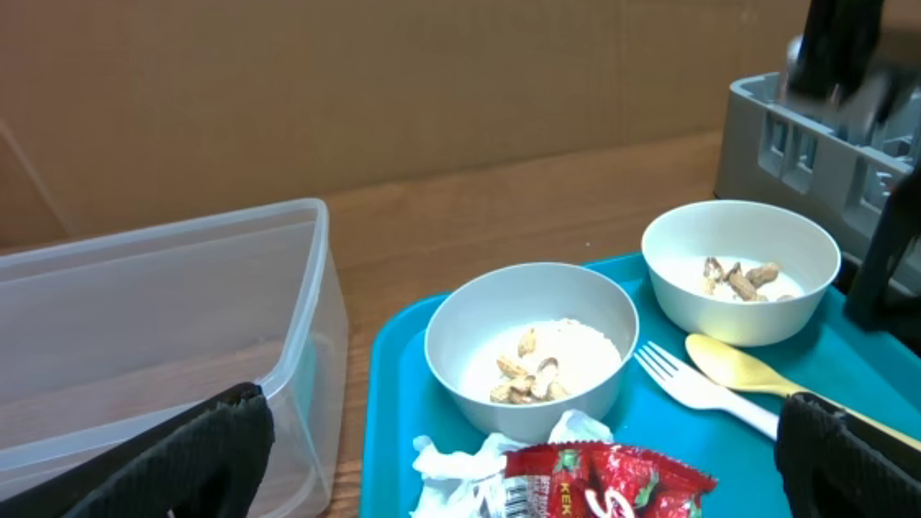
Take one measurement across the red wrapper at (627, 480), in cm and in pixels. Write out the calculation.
Physical size ~ 7.8 cm
Edges: (505, 480), (713, 480)
Size in the image = 713 - 505 = 208 px
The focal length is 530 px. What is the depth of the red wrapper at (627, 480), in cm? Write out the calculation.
Depth = focal length * physical size / size in the image = 530 * 7.8 / 208 = 19.9 cm
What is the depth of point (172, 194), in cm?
59.2
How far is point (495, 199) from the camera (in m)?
0.549
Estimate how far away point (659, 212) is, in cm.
49.2
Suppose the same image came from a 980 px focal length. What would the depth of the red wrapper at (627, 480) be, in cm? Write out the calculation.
Depth = focal length * physical size / size in the image = 980 * 7.8 / 208 = 36.8 cm
